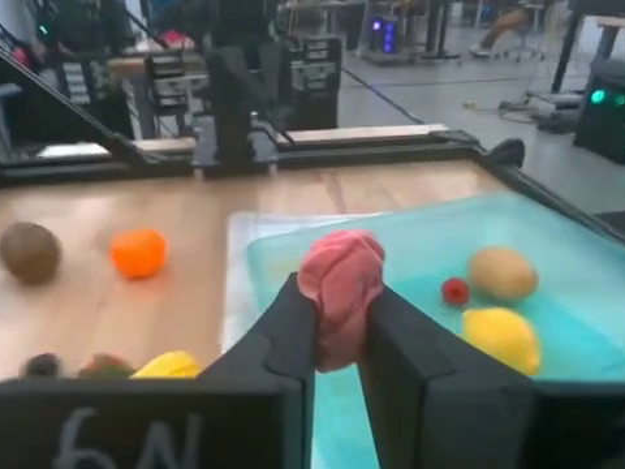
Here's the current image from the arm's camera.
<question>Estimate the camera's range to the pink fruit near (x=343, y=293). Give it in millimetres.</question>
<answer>~88 millimeters</answer>
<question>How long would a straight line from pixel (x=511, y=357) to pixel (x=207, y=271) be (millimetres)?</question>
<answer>~267 millimeters</answer>
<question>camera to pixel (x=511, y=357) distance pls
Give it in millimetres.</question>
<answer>~274 millimeters</answer>
